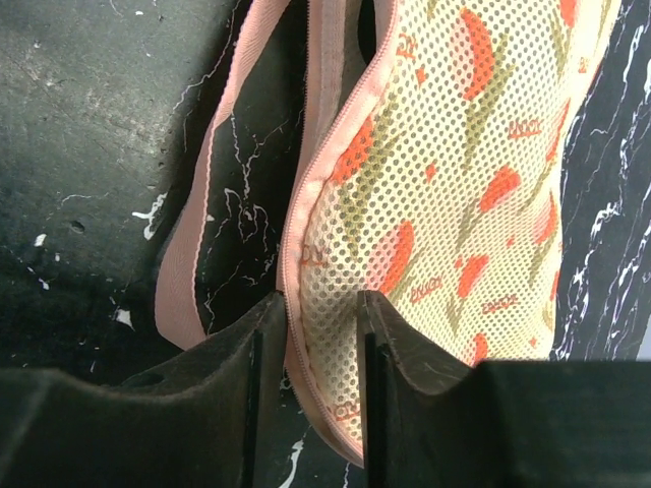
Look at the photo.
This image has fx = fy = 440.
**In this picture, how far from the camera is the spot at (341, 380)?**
15.3 cm

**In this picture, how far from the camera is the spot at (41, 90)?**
12.2 cm

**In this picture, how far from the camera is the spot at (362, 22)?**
14.5 cm

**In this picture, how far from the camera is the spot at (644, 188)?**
42.7 cm

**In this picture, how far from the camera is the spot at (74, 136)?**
12.9 cm

